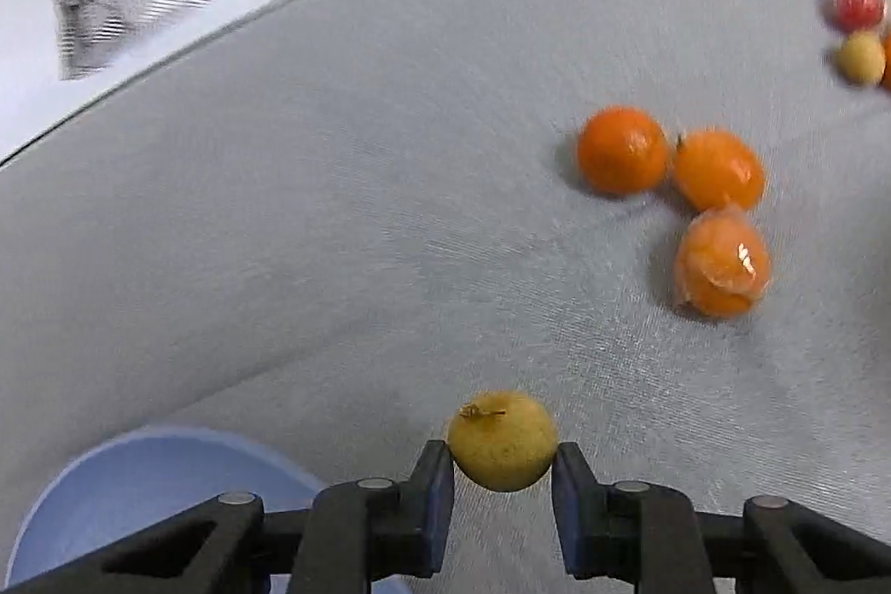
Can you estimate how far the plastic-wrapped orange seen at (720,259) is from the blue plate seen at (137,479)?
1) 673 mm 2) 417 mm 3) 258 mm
3) 258 mm

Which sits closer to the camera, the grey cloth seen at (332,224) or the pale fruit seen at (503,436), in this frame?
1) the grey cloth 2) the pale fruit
2) the pale fruit

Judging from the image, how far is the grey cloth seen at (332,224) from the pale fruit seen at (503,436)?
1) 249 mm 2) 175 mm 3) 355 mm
2) 175 mm

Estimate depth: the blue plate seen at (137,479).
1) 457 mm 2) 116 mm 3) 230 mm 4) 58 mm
3) 230 mm

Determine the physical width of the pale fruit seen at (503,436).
24 mm

